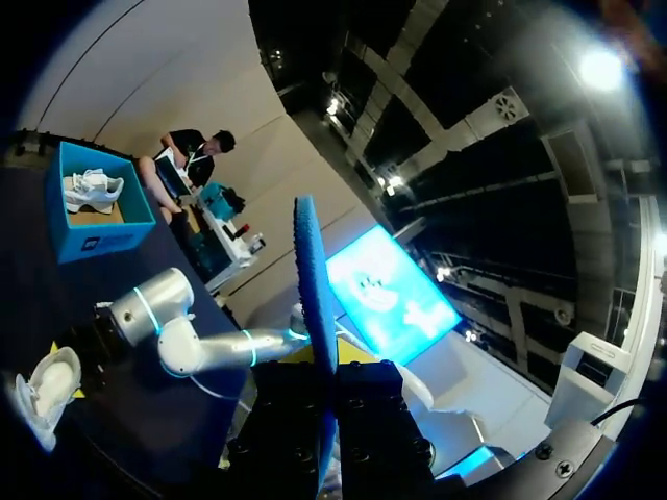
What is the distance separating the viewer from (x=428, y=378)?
2.071 m

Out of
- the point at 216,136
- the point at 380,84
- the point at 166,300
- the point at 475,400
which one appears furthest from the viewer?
the point at 380,84

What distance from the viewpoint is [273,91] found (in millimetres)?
1974

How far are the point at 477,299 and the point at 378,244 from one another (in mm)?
5504

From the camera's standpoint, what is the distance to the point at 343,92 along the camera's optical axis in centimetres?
488.1

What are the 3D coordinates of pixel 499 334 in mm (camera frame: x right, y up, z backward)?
(5230, -2479, -5055)

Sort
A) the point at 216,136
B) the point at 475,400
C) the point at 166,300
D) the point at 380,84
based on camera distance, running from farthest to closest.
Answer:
1. the point at 380,84
2. the point at 475,400
3. the point at 216,136
4. the point at 166,300

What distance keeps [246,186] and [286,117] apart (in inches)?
40.56

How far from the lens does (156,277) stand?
13.40 inches

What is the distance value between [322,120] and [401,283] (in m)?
6.543

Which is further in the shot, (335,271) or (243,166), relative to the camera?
(243,166)

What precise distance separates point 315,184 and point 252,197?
2.269ft

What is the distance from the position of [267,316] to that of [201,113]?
2262mm

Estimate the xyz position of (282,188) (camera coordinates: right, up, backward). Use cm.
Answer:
(-52.0, 72.0, -224.5)

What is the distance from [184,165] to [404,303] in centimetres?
204.3

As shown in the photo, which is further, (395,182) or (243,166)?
(395,182)

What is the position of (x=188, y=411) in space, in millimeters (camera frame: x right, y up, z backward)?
(-386, -422, -384)

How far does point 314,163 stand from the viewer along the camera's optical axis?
7.491 feet

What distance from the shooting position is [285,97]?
511.5 cm

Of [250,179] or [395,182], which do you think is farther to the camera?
[395,182]

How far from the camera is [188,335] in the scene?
1.131ft

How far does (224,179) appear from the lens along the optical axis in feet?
7.266

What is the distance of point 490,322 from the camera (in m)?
5.165
